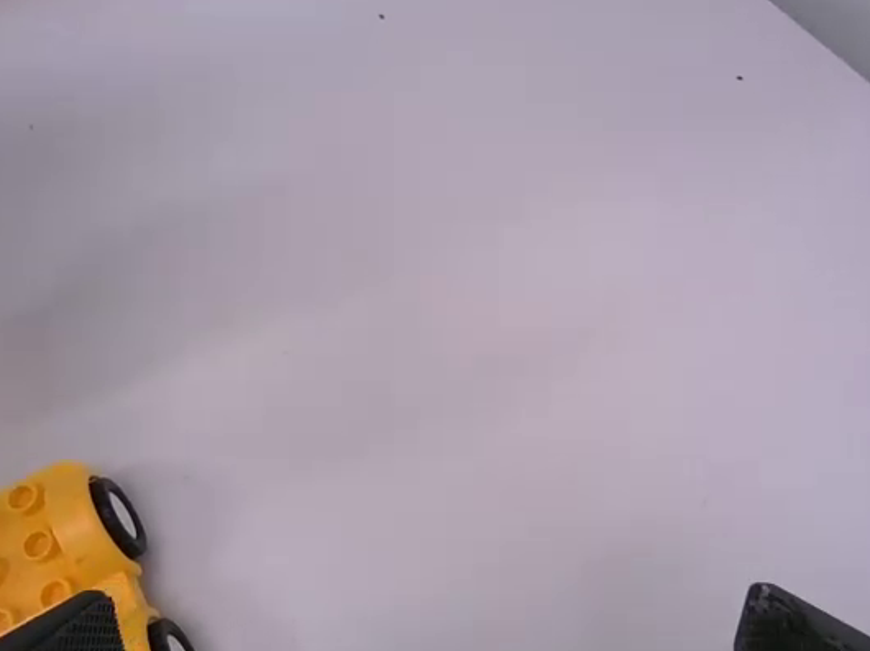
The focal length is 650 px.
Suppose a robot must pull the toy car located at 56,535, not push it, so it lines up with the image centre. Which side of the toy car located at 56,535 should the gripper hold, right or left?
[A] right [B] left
A
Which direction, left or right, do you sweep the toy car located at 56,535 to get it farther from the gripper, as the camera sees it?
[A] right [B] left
B
